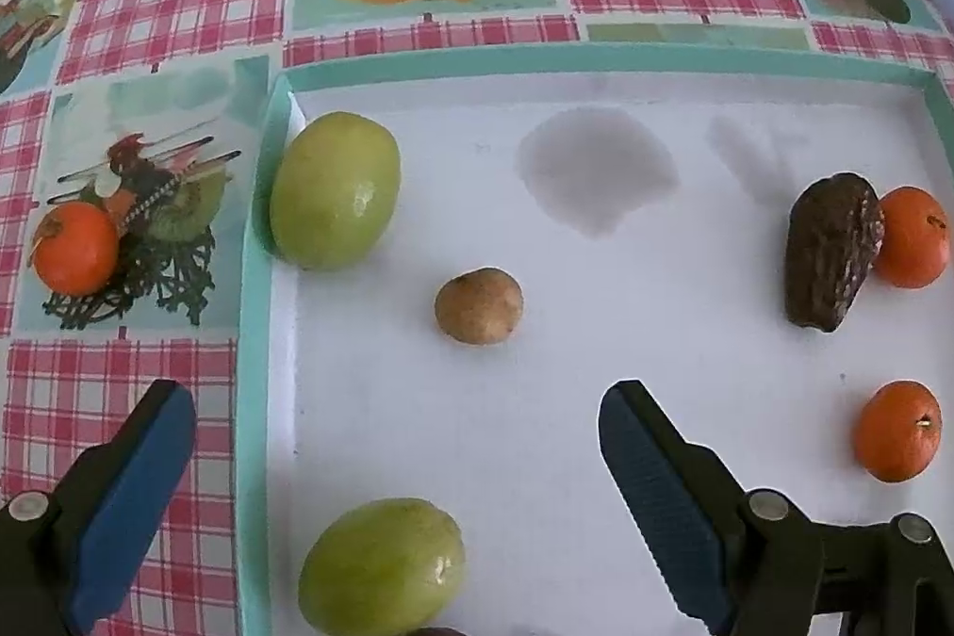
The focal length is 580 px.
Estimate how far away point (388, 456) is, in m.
0.172
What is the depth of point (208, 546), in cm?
16.8
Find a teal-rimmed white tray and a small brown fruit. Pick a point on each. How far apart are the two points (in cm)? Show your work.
Teal-rimmed white tray: pixel (265, 386), depth: about 16.9 cm
Small brown fruit: pixel (479, 306), depth: about 16.7 cm
Gap across the image: about 6.9 cm
Depth gap = 16.9 - 16.7 = 0.2 cm
Straight-line distance = sqrt(gap across the image^2 + depth gap^2) = sqrt(6.9^2 + 0.2^2) = 6.9 cm
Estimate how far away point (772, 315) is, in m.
0.172
